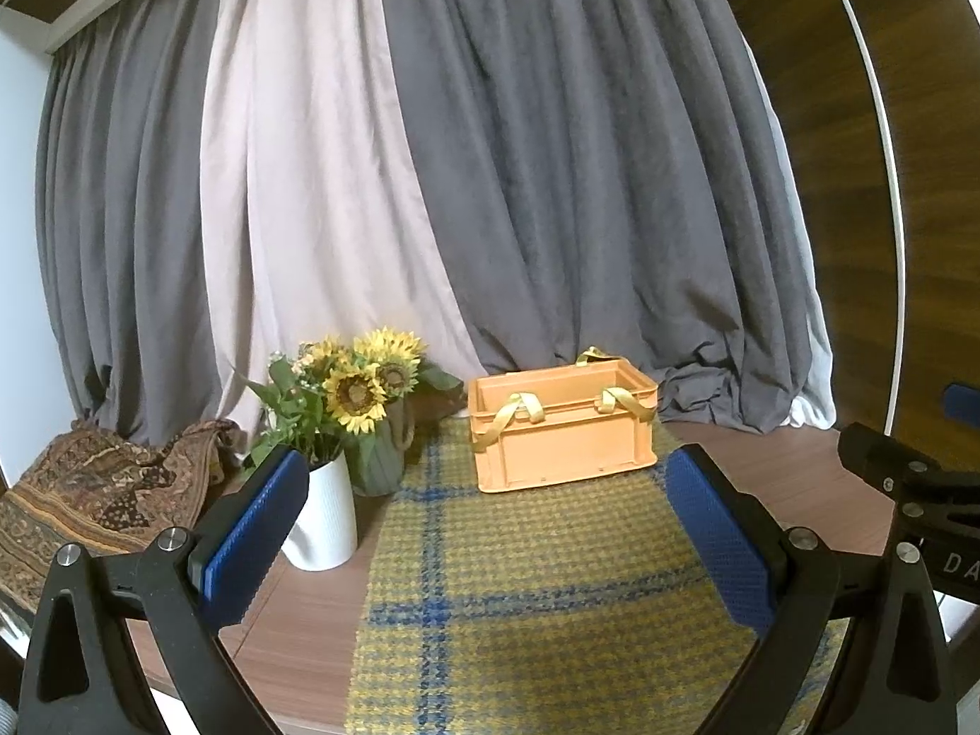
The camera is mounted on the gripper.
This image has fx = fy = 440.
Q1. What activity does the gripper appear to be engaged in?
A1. The open, empty gripper appears to be approaching an orange crate, possibly to handle it.

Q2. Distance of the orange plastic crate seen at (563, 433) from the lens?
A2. Around 632mm

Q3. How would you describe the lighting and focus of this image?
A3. The scene is evenly lit and mostly in focus, with slight softness in the detail.

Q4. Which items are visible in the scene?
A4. Gripper jaws, orange crate with yellow ribbons, sunflowers, white vase, curtains, plaid cloth, patterned fabric.

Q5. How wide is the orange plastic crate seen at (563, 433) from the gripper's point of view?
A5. Around 281mm

